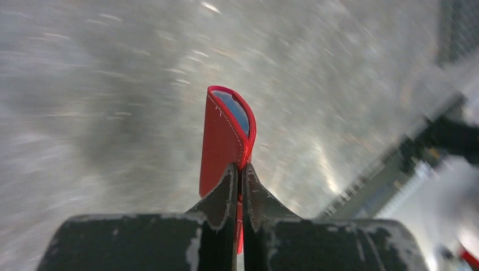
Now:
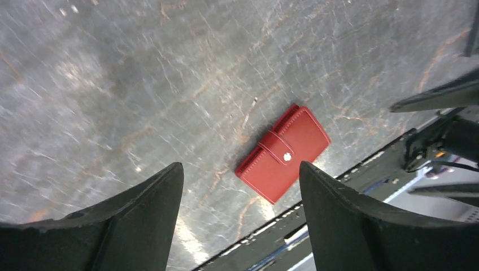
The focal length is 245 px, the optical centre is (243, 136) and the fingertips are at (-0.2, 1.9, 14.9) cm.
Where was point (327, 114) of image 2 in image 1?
[327, 142]
